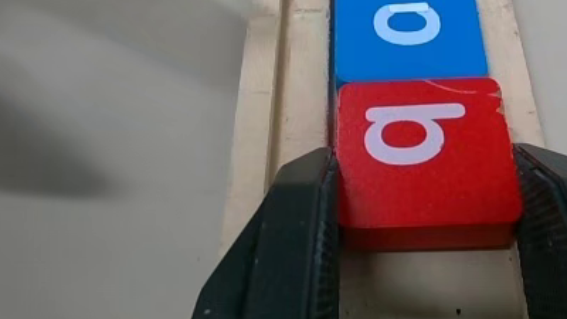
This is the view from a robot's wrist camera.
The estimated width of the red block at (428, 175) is 1 inch.
